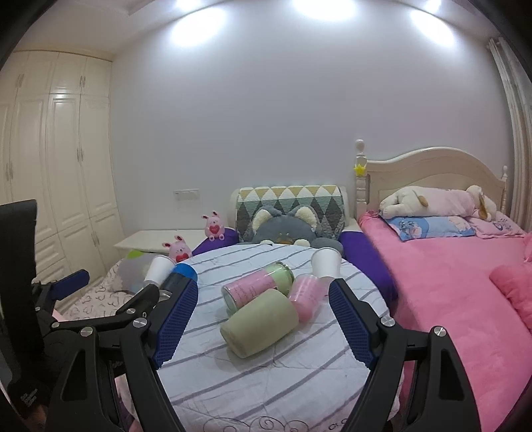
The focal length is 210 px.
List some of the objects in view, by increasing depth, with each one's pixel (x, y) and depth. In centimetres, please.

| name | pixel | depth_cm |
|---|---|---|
| pink plastic cup | [307, 292] | 32.7 |
| white paper cup | [326, 263] | 40.6 |
| blue-lidded jar | [186, 270] | 42.9 |
| white paper cup | [161, 266] | 43.9 |
| pink bunny toy | [179, 251] | 79.5 |
| gray plush toy | [301, 226] | 108.5 |
| pink bunny toy | [214, 228] | 111.9 |

